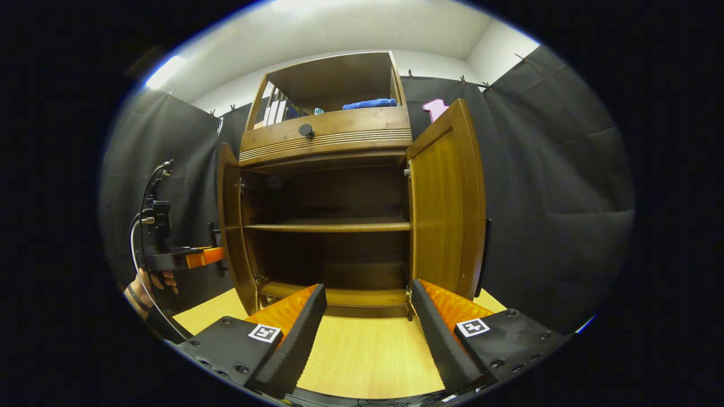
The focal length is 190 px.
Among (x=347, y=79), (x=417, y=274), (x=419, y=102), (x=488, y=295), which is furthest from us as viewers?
(x=419, y=102)

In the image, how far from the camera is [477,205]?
171 millimetres

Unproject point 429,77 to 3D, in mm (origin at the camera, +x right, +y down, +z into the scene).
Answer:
(473, -1057, 898)

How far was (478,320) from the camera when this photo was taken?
62 mm

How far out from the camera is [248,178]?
588 mm

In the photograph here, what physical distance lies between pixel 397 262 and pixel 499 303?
1.844 feet

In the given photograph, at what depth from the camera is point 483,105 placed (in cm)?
83.3

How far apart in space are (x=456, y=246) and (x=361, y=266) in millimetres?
722

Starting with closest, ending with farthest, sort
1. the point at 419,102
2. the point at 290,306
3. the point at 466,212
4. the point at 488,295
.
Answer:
1. the point at 290,306
2. the point at 466,212
3. the point at 488,295
4. the point at 419,102

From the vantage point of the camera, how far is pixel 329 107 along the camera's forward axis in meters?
0.918

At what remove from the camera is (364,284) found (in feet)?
2.232

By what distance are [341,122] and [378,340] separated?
763 mm

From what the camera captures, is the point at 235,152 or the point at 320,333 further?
the point at 235,152

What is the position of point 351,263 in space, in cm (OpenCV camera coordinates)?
(-6.1, 33.0, 91.5)

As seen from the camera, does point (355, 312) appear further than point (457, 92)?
No

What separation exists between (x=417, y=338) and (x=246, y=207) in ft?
2.542

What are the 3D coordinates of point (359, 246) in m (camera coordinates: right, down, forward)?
(-0.018, 0.225, 0.906)

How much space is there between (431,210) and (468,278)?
18.0 centimetres

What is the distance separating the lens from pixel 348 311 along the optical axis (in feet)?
1.965

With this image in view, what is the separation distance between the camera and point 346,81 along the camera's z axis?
29.16 inches

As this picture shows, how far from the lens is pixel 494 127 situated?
32.42 inches

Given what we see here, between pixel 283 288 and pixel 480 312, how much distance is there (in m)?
0.719

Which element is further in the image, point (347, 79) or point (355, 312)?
point (347, 79)
